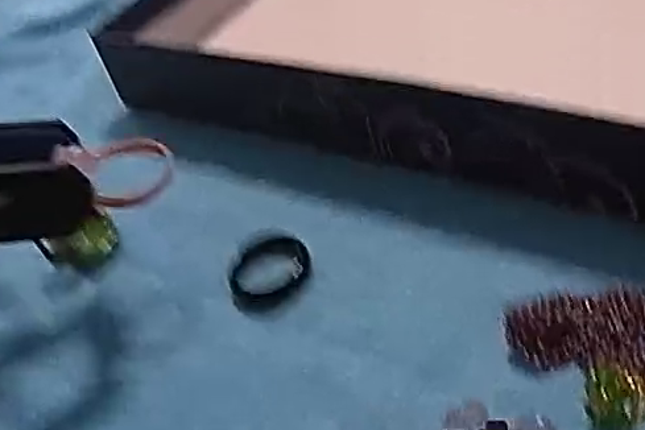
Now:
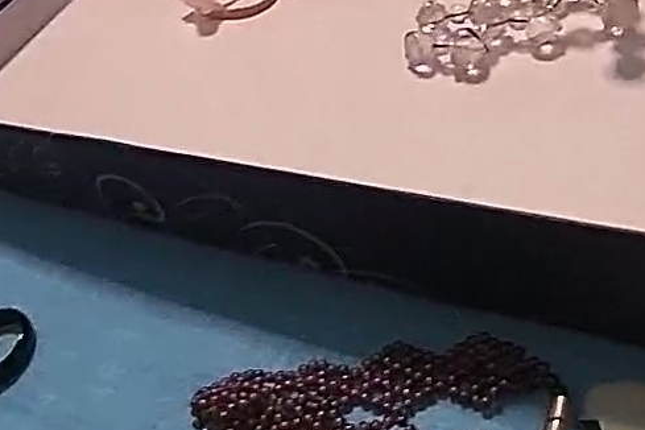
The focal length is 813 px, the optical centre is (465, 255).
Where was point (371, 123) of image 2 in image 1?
[631, 94]
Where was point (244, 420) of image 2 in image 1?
[556, 336]
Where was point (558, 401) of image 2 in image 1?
out of view
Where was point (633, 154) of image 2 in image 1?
out of view
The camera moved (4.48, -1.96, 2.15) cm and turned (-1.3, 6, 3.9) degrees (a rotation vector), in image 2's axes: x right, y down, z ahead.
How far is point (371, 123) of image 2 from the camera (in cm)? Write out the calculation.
Match in image 1: (631, 94)
Lens distortion: small
Without the rotation = (631, 94) rotated by (1.3, -6, -3.9) degrees = (533, 69)
Parallax in x = 533 - 371 = 162 px
Pixels from centre = 533 - 465 = 68 px
Depth = (focal length × move right - pixels from centre × move ahead) / parallax = (813 × 4.48 - 68 × 2.15) / 162 = (3642.24 - 146.2) / 162 = 3496.04 / 162 = 21.6 cm
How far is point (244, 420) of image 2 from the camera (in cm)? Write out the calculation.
Match in image 1: (556, 336)
Lens distortion: too large to triangulate
Depth by eye ≈ 15.4 cm
